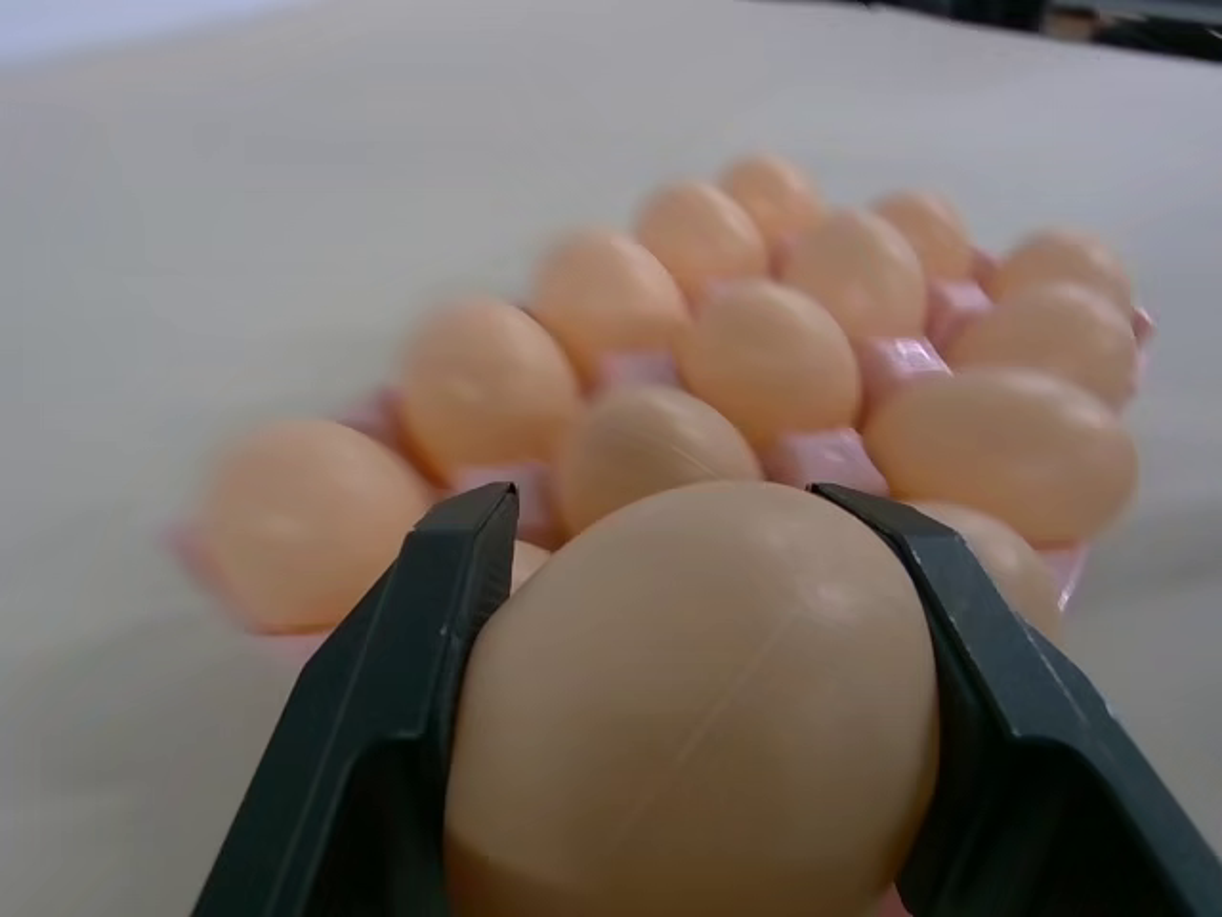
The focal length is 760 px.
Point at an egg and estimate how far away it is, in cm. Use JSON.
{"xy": [697, 725], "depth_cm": 5.9}
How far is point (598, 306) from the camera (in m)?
0.17
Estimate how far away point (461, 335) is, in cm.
15.9
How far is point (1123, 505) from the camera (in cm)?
14.0
